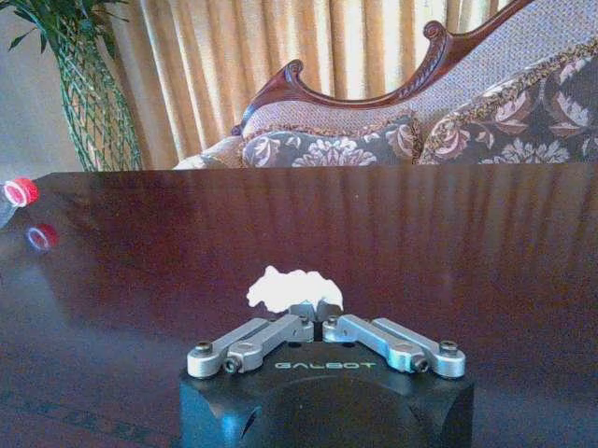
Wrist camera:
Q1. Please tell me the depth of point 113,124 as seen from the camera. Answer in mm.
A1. 1827

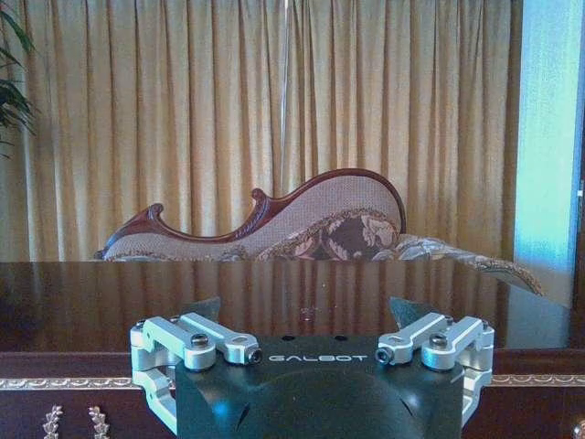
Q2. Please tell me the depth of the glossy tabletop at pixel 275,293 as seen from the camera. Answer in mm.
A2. 558

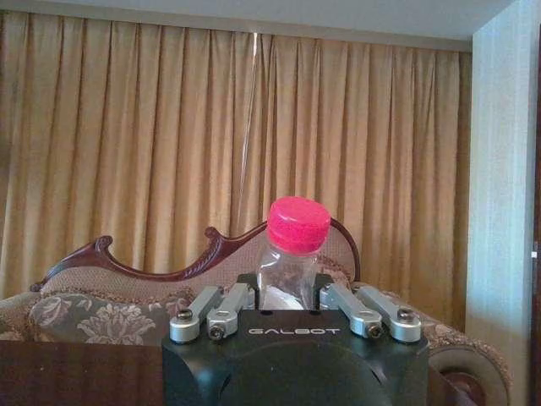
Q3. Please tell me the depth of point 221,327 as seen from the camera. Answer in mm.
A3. 133

